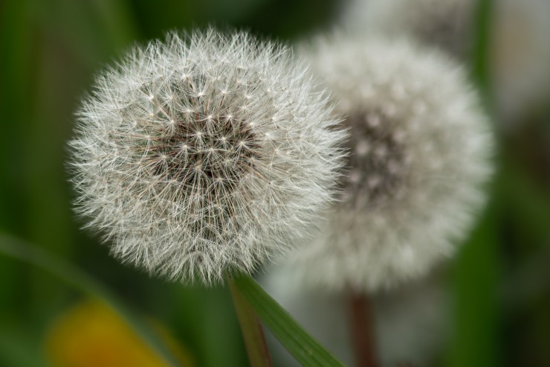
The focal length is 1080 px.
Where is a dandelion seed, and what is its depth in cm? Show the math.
Location: (204, 155)
Endpoints: (76, 190), (335, 119)
Size in the image = sqrt((335 - 76)**2 + (190 - 119)**2) = 269 px
Physical size ~ 4.3 cm
Distance from the camera = focal length * physical size / size in the image = 1080 * 4.3 / 269 = 17.3 cm
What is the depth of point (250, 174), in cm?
17.0
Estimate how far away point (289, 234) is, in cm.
17.1
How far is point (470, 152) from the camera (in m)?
0.227
